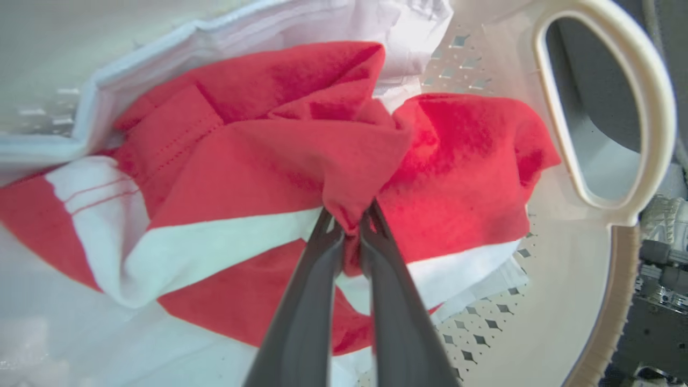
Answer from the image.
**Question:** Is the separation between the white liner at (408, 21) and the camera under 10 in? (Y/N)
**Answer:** Y

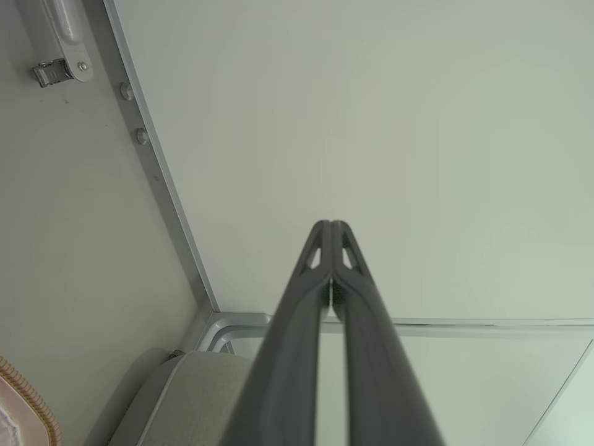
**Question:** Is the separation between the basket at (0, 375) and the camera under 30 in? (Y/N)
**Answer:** Y

